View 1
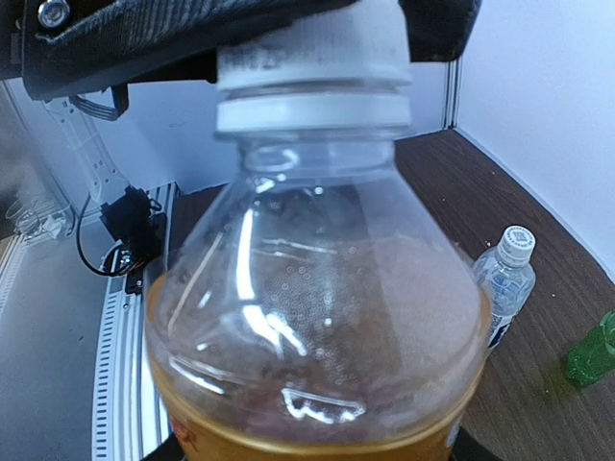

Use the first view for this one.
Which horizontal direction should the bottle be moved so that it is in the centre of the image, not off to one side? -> left
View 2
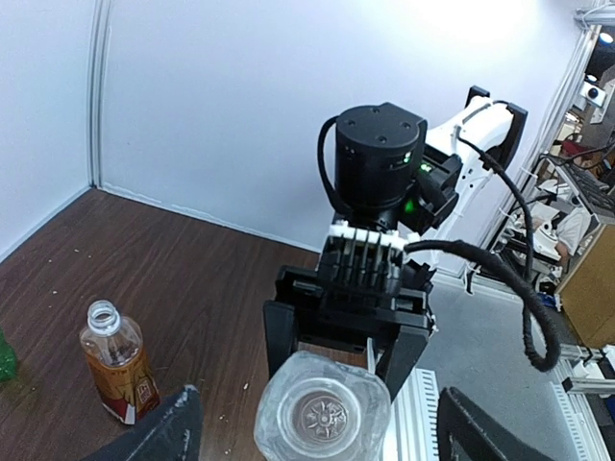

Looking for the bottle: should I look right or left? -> left
